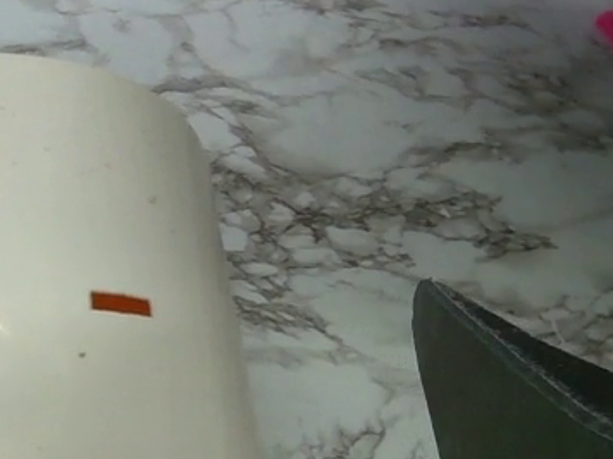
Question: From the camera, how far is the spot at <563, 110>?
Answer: around 0.690m

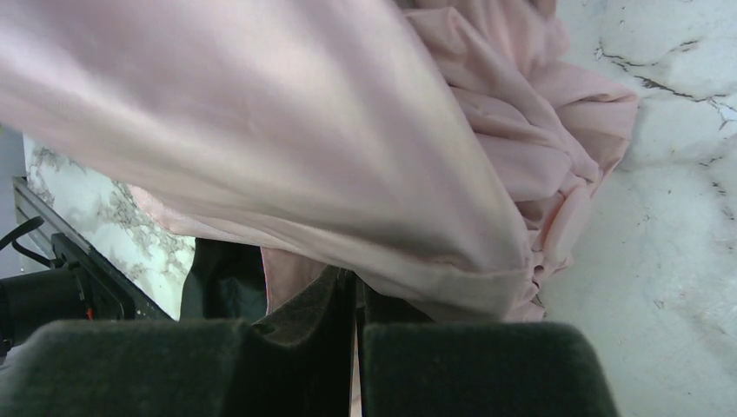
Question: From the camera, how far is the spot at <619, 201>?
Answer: around 0.101m

